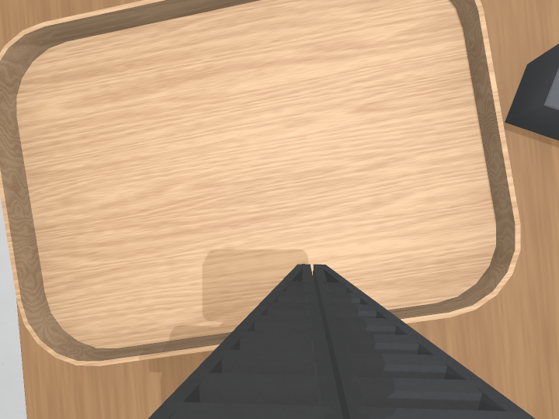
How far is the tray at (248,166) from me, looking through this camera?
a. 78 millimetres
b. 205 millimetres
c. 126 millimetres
b
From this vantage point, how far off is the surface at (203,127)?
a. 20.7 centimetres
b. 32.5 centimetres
a
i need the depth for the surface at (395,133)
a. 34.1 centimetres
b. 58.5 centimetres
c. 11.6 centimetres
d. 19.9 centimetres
d
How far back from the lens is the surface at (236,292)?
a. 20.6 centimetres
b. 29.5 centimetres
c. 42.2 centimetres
a
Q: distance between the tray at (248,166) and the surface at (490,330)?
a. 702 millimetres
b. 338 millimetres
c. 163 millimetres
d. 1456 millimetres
c
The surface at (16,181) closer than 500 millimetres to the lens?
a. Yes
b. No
a
